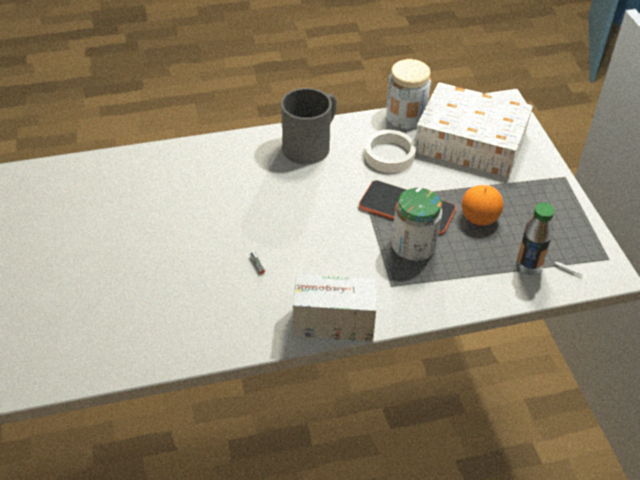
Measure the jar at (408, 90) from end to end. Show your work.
Real size ~ 12.9 cm
Opposite edges: (405, 128), (412, 60)
Apparent size = sqrt((412 - 405)**2 + (128 - 60)**2) = 68 px
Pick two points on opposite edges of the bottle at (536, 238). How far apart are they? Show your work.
Real size ~ 4.2 cm
Opposite edges: (523, 234), (549, 242)
Apparent size = sqrt((549 - 523)**2 + (242 - 234)**2) = 27 px
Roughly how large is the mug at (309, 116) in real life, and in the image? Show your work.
Real size ~ 13.9 cm
Opposite edges: (309, 88), (309, 164)
Apparent size = 164 - 88 = 76 px
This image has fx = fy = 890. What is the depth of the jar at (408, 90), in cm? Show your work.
Distance = focal length * real size / apparent size = 890 * 12.9 / 68 = 168.8 cm
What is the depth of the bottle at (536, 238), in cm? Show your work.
Distance = focal length * real size / apparent size = 890 * 4.2 / 27 = 138.4 cm
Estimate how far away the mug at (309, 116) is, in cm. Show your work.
Distance = focal length * real size / apparent size = 890 * 13.9 / 76 = 162.8 cm
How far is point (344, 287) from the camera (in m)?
1.337
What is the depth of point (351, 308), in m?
1.310
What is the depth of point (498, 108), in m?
1.655
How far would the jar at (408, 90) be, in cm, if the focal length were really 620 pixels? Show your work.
Distance = focal length * real size / apparent size = 620 * 12.9 / 68 = 117.6 cm
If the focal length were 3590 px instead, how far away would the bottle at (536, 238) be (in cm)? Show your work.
Distance = focal length * real size / apparent size = 3590 * 4.2 / 27 = 558.4 cm
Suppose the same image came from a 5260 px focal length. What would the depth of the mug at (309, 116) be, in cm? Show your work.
Distance = focal length * real size / apparent size = 5260 * 13.9 / 76 = 962.0 cm
